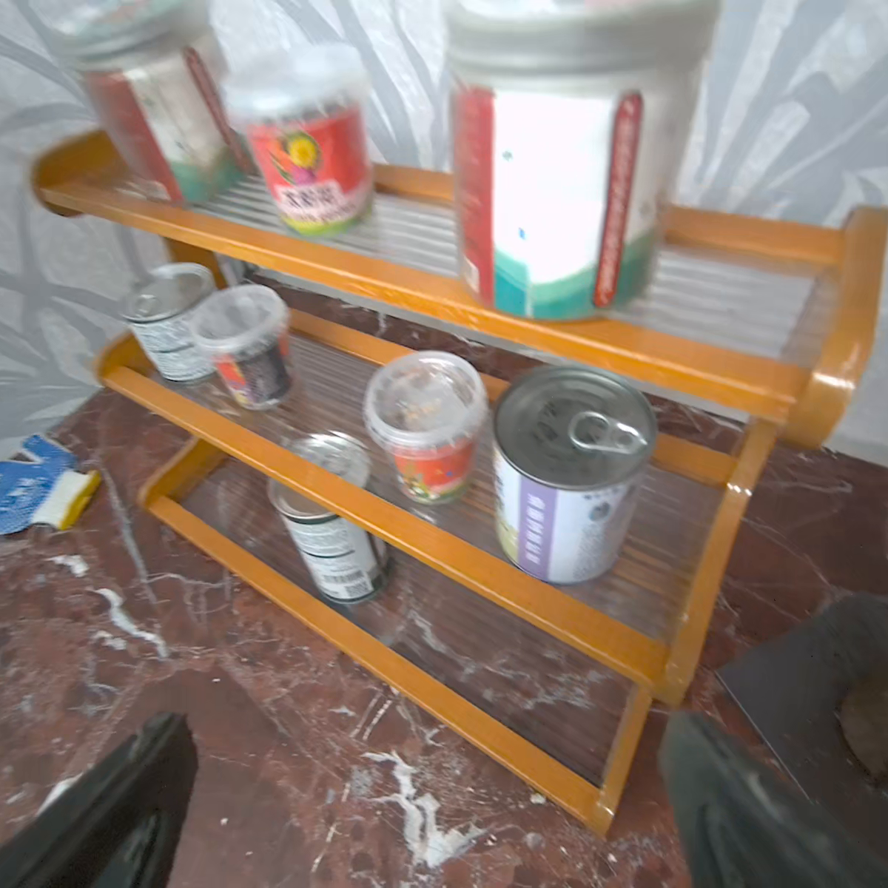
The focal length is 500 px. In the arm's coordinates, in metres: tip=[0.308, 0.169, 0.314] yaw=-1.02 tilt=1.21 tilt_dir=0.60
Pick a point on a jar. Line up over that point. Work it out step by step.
Jar: at (297, 100)
Spot straight below the gripper: (492, 880)
Error right in the image ≈ -0.053 m
Error up in the image ≈ 0.224 m
Image right, in the arm's axes = (cos(yaw), sin(yaw)) = (cos(-1.02), sin(-1.02)) = (0.523, -0.852)
Image up, in the arm's axes = (-sin(yaw), cos(yaw)) = (0.852, 0.523)
Move = error right · image right + error up · image up = -0.053 · (0.523, -0.852) + 0.224 · (0.852, 0.523) = (0.163, 0.162) m
Target = tip + move = (0.308, 0.169) + (0.163, 0.162) = (0.471, 0.331) m
Length of the move = √(0.163² + 0.162²) = 0.230 m
Lined up before moving (within 0.02 m)? 0.230 ≥ 0.02, so no
